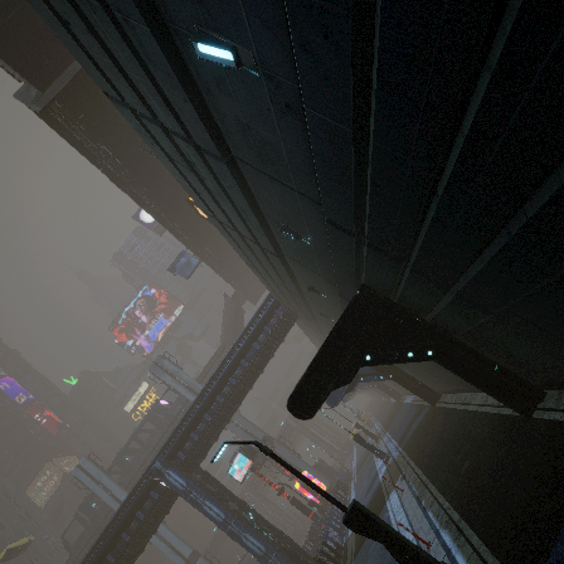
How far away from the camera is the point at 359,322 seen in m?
9.87

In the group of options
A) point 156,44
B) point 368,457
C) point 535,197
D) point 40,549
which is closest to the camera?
point 535,197

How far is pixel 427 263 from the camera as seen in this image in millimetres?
6531

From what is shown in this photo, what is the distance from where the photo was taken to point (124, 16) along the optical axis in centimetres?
563

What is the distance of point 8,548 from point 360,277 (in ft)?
189

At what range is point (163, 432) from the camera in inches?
2031

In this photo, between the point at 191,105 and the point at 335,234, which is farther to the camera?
the point at 335,234

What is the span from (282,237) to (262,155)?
15.7 feet

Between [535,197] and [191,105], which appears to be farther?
[191,105]

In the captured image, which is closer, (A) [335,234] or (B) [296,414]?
(A) [335,234]

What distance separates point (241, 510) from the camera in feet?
89.6

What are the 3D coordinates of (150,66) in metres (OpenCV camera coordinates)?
(-2.04, -3.43, 6.53)

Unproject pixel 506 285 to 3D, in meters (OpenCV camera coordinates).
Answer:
(3.22, 0.04, 5.43)

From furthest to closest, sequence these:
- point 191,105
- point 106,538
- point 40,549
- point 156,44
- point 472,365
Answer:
point 40,549
point 106,538
point 472,365
point 191,105
point 156,44

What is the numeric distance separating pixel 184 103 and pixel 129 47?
3.59 feet

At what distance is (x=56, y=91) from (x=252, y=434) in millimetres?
39718

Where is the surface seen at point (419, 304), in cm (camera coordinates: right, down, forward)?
(313, 49, 877)

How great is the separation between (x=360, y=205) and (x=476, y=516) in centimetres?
760

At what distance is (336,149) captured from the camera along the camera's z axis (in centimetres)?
511

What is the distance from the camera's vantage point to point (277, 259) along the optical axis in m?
14.7

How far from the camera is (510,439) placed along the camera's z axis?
9218 millimetres

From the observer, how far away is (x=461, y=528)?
364 inches

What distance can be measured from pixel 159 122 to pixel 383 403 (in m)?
54.9
